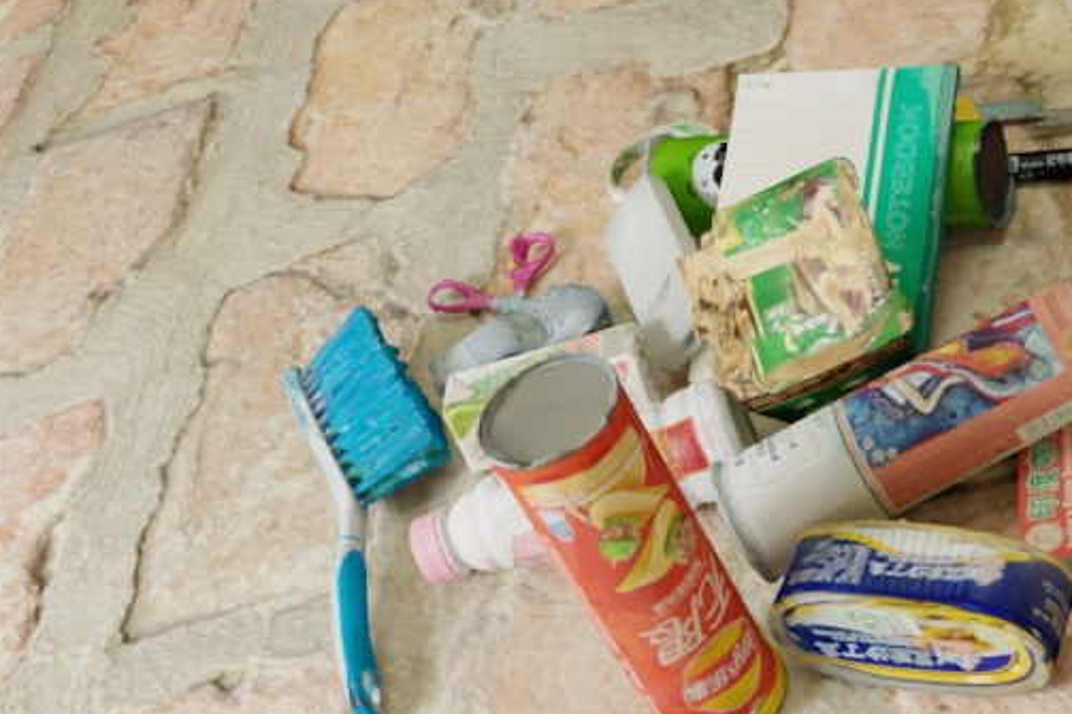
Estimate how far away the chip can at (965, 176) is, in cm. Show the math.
Opposite edges: (608, 171), (1011, 164)
Real size across the view ≈ 25.8 cm
Size in the image = √((1011 − 608)² + (171 − 164)²) = 403 px
Focal length ≈ 1960 px
Depth = focal length × real size ÷ size in the image = 1960 × 25.8 ÷ 403 = 125.5 cm
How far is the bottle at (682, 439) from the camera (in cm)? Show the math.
Opposite edges: (417, 568), (749, 423)
Real size across the view ≈ 20.2 cm
Size in the image = √((749 − 417)² + (568 − 423)²) = 362 px
Depth = focal length × real size ÷ size in the image = 1960 × 20.2 ÷ 362 = 109.4 cm
